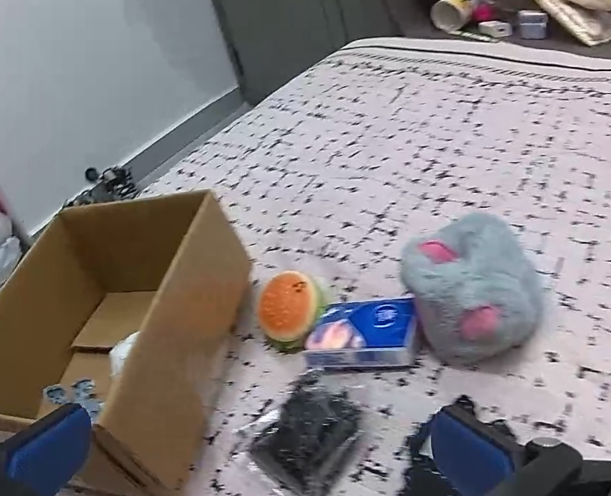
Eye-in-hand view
> What's the spatial distance between the open cardboard box @ 188,311 and the burger-shaped toy @ 291,307?
roughly 8.1 centimetres
> Estimate the distance between the camera and the open cardboard box @ 188,311.
roughly 31.9 centimetres
> How much greater is the camera distance to point 114,33 than to the blue packet @ 362,336?
roughly 110.3 centimetres
> Point 520,196 or the burger-shaped toy @ 291,307: which one is farther away from the camera?
point 520,196
> Which has more distance from the camera: the bedspread @ 601,183 or point 404,145?
point 404,145
> what is distance between the blue packet @ 362,336 and the bedspread @ 601,183
roughly 27.7 centimetres
> Based on this photo, what's the distance between point 403,457 and point 304,134?
roughly 40.9 centimetres
> What is the depth value of point 411,115?
roughly 58.7 centimetres
